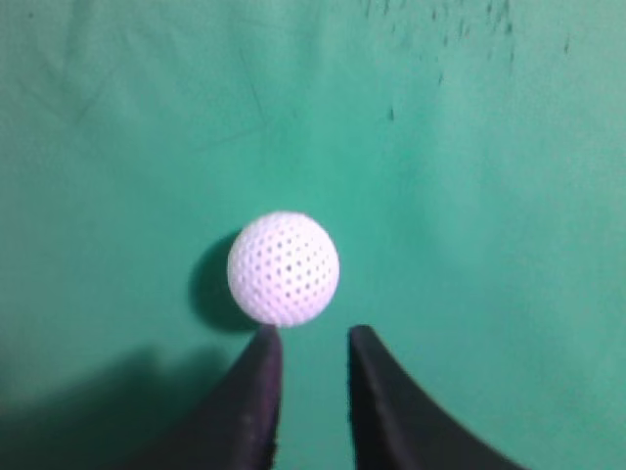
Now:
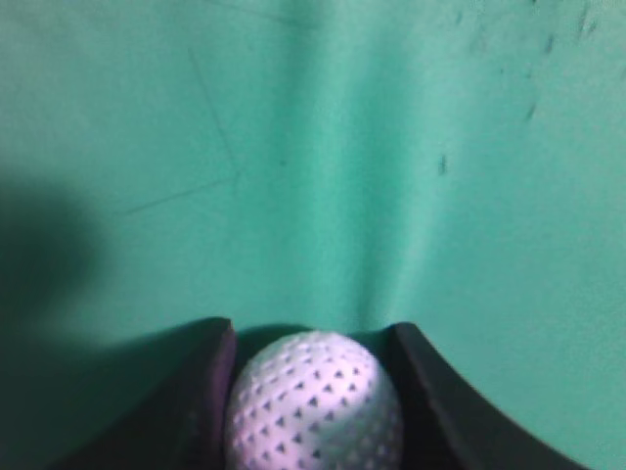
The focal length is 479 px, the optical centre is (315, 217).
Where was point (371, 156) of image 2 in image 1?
[347, 110]
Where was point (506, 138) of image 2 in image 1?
[427, 97]
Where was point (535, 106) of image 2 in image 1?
[442, 77]
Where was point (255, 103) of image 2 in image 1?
[278, 79]
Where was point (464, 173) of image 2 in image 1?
[404, 120]
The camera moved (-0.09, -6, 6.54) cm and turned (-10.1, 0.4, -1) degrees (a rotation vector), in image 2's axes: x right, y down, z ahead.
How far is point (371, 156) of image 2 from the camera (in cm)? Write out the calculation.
Same point in image 1: (347, 110)
Lens distortion: small
Corrected for the turn = (347, 110) rotated by (10.1, -0.4, 1) degrees = (348, 17)
Disparity in y = 17 - 156 = -139 px
Pixels from centre = 17 - 217 = -200 px
Depth = (focal length × move down - pixels from centre × move ahead) / disparity = (479 × (-6) - (-200) × 6.54) / (-139) = (-2874 - (-1308)) / (-139) = -1566 / (-139) = 11.3 cm
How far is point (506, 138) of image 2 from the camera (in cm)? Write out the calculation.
Same point in image 1: (427, 97)
Lens distortion: small
Corrected for the turn = (427, 97) rotated by (10.1, -0.4, 1) degrees = (433, 5)
Disparity in y = 5 - 138 = -133 px
Pixels from centre = 5 - 217 = -212 px
Depth = (focal length × move down - pixels from centre × move ahead) / disparity = (479 × (-6) - (-212) × 6.54) / (-133) = (-2874 - (-1386.48)) / (-133) = -1487.52 / (-133) = 11.2 cm
